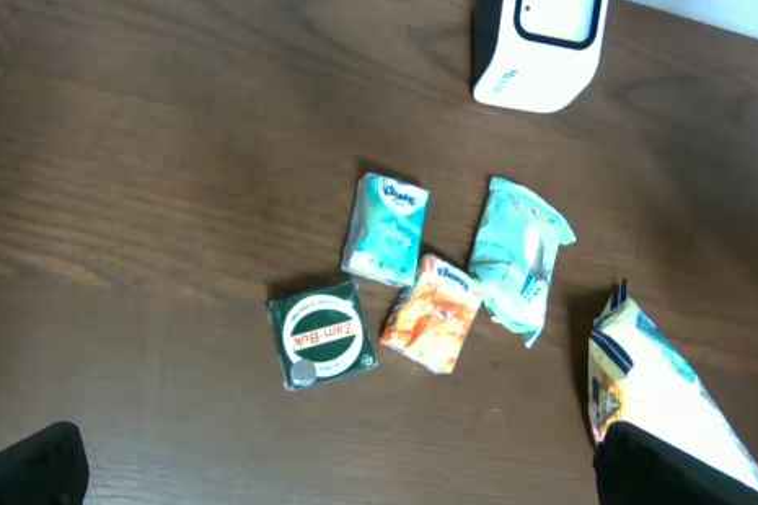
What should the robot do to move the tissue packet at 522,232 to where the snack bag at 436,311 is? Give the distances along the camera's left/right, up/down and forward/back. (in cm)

left 7.0, down 5.8 and back 2.4

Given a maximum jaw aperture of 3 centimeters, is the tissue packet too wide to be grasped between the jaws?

yes

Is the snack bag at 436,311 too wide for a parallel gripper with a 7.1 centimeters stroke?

no

